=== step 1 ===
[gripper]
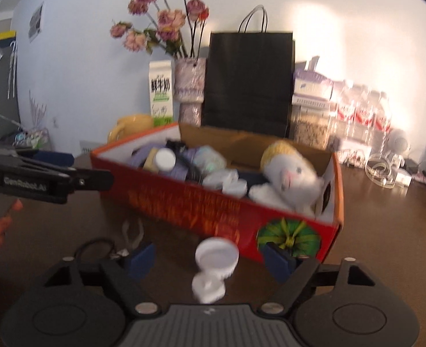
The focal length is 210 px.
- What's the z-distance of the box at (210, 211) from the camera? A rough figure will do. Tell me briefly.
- Approximately 20 centimetres.
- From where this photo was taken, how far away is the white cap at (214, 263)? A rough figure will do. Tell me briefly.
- Depth: 18 centimetres.
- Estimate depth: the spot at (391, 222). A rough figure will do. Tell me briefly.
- 26 centimetres from the camera.
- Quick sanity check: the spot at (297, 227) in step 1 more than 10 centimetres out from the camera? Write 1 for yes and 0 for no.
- 1
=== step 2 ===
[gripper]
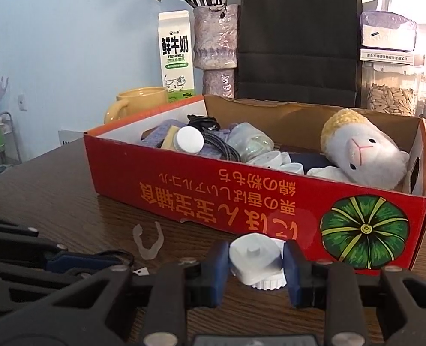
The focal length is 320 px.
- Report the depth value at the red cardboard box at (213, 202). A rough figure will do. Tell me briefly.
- That's 25 centimetres.
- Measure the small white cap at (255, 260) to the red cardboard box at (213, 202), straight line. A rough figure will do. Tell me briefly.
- My estimate is 11 centimetres.
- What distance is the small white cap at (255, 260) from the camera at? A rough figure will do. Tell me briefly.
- 13 centimetres, roughly.
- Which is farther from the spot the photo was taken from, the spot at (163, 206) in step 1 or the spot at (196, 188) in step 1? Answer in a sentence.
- The spot at (163, 206) in step 1 is the more distant one.
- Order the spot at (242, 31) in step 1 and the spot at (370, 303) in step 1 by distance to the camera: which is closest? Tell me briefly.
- The spot at (370, 303) in step 1 is nearer the lens.
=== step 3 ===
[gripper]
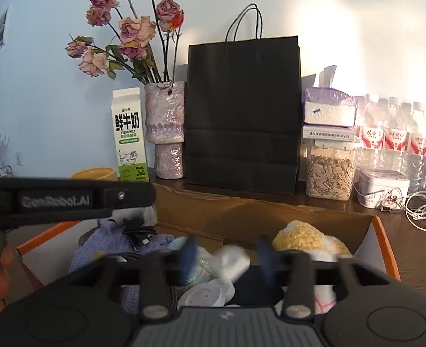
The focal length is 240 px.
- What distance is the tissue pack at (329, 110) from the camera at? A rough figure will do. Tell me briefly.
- Somewhere near 39 centimetres.
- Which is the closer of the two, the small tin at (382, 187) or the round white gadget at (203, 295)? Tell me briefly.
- The round white gadget is nearer.
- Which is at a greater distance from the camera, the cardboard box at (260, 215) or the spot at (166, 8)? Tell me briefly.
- The spot at (166, 8) is further away.
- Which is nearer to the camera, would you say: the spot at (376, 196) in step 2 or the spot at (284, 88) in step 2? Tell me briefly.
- The nearer one is the spot at (376, 196) in step 2.
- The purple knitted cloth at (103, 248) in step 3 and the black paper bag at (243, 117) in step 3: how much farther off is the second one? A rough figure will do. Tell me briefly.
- My estimate is 26 centimetres.
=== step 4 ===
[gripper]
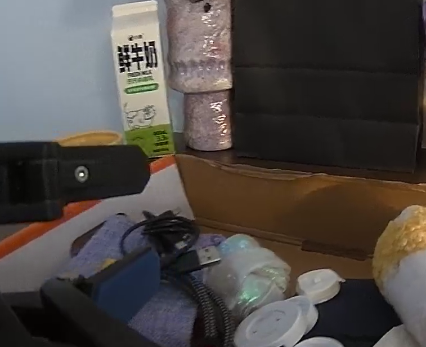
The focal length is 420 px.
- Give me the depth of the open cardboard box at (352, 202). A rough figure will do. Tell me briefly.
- Around 32 centimetres.
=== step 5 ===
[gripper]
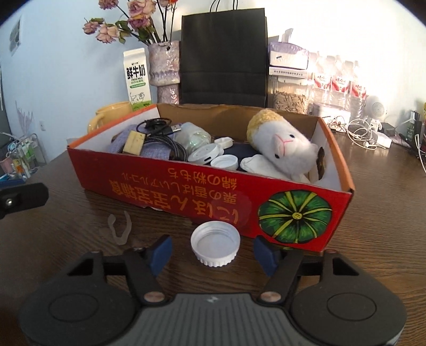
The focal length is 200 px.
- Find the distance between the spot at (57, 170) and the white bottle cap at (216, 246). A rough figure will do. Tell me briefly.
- Somewhere around 38 centimetres.
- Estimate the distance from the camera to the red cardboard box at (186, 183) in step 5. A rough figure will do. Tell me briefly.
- I'd say 16 centimetres.
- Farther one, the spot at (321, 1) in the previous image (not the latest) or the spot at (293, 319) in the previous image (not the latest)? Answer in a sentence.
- The spot at (321, 1) in the previous image (not the latest) is further away.
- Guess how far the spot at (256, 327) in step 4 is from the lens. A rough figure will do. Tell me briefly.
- Its depth is about 21 centimetres.
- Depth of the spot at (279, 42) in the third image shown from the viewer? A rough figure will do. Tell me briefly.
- The depth is 41 centimetres.
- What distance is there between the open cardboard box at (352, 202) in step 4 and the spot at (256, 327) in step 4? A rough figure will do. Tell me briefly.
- That's roughly 15 centimetres.
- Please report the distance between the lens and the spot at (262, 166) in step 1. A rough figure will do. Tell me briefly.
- Estimated at 30 centimetres.
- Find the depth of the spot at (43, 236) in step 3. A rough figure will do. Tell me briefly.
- Its depth is about 21 centimetres.
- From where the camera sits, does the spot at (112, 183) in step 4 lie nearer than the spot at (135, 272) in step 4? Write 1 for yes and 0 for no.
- 0
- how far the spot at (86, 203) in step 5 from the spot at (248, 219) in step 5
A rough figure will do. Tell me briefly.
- About 21 centimetres, straight-line.
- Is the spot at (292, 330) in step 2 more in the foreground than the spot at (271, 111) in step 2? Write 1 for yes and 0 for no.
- 1
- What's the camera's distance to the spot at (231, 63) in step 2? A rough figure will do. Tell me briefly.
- Somewhere near 67 centimetres.
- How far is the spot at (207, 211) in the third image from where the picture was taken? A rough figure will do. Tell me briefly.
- That's 33 centimetres.
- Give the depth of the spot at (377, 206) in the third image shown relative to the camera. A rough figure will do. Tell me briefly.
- It's about 39 centimetres away.
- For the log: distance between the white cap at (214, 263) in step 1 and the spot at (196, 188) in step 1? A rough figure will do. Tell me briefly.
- Just about 7 centimetres.
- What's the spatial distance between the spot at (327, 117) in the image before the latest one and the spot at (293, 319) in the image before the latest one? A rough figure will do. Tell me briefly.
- About 36 centimetres.
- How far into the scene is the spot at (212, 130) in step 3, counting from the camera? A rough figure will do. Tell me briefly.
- Its depth is about 53 centimetres.
